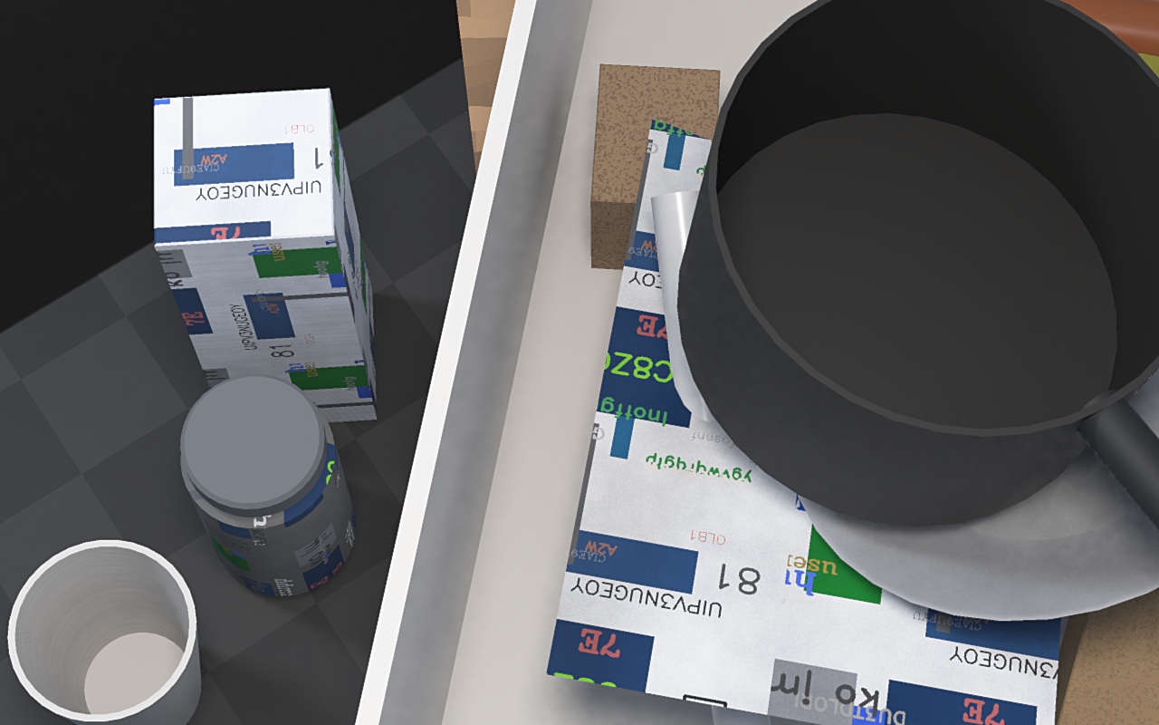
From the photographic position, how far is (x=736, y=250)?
3.545 feet

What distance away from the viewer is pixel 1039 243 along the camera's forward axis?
1.096 meters

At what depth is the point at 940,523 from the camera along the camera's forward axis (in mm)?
1044

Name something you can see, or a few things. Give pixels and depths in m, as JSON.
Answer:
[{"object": "pot", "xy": [931, 256], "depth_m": 1.088}, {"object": "cup", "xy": [108, 637], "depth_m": 1.178}]

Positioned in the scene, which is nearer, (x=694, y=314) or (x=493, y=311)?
(x=694, y=314)

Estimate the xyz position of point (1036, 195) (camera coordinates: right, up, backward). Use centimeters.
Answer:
(20.1, 7.3, -110.5)

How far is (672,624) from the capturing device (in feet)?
3.445

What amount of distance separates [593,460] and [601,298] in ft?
0.568

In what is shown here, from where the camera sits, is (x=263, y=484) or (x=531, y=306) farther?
(x=531, y=306)

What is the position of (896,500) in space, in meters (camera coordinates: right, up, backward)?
(0.128, -0.056, -1.015)

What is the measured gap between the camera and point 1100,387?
1073 millimetres

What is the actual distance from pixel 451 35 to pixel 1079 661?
866mm

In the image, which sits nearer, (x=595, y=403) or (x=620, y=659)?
(x=620, y=659)

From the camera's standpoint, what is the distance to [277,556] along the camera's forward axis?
1.133m

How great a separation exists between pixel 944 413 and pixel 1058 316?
0.070 m

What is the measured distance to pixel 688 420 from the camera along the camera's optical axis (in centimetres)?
110.6

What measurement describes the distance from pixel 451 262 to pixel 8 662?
29.0 centimetres

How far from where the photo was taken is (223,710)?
46.21 inches
